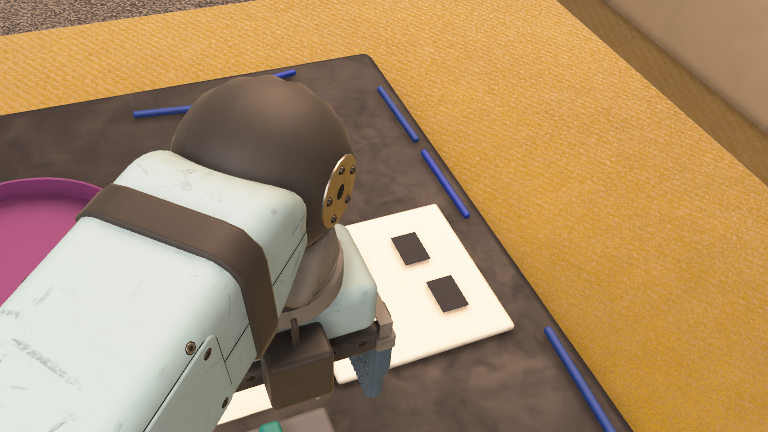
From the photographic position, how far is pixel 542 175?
3.010ft

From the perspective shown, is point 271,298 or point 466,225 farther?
point 466,225

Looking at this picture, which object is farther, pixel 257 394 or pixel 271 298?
pixel 257 394

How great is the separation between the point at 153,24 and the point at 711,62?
195.0cm

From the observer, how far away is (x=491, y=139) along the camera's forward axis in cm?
96.5

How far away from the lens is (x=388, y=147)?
2.845ft

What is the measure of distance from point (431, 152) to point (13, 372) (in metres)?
0.692

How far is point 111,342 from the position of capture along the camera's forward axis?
0.210m

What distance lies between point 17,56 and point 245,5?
1.174 feet

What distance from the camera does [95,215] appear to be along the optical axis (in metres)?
0.240

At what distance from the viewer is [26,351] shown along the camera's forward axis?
208 mm

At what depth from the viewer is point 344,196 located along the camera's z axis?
0.301m

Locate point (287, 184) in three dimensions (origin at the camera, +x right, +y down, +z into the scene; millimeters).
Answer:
(-37, -12, 269)

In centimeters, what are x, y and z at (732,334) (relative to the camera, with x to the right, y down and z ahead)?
(36.9, 12.6, 75.1)

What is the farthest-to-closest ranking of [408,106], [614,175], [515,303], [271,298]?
1. [408,106]
2. [614,175]
3. [515,303]
4. [271,298]

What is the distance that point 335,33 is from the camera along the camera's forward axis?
1136 mm

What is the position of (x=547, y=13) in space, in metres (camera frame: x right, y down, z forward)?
(0.282, -0.349, 1.223)

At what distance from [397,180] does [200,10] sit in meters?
0.549

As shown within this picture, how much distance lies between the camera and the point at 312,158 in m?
0.272

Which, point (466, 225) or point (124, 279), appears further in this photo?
point (466, 225)

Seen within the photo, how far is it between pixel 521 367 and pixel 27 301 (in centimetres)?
50.6

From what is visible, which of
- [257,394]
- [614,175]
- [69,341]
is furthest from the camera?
[614,175]

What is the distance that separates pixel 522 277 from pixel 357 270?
41.0 centimetres
